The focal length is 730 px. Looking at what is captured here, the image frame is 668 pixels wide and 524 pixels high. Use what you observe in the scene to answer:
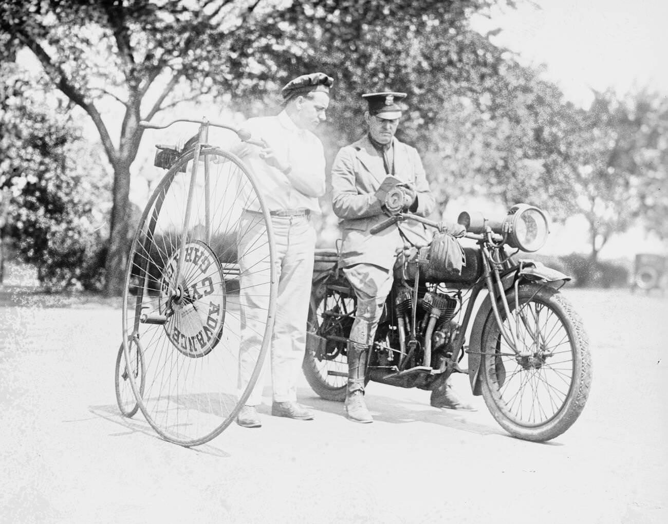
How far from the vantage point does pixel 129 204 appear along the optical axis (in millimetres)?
12797

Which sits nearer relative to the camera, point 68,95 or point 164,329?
point 164,329

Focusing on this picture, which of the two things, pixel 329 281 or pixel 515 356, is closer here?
pixel 515 356

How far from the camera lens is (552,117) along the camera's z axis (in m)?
14.1

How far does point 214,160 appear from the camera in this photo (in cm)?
432

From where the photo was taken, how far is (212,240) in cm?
428

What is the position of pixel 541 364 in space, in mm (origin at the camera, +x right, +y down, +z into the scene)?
(1165, 575, 4098)

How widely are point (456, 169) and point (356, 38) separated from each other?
15329mm

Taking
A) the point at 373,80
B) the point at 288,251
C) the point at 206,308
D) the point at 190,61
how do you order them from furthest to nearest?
1. the point at 373,80
2. the point at 190,61
3. the point at 288,251
4. the point at 206,308

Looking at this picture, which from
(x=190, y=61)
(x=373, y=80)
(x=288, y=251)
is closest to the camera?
(x=288, y=251)

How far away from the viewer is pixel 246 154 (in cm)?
467

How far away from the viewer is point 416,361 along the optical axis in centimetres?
488

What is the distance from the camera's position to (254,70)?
10289mm

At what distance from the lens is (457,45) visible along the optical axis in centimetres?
1294

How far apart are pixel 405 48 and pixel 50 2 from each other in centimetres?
575

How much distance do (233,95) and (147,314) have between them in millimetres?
6366

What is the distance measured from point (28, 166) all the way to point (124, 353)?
8237 mm

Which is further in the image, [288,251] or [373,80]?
[373,80]

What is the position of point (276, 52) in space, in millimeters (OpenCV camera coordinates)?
(-814, -2981, 10383)

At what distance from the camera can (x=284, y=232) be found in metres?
4.79

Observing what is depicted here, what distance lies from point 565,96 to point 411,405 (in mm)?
7388

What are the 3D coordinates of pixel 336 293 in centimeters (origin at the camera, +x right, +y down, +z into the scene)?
(2, 24, 556)

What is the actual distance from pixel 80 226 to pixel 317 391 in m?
9.29
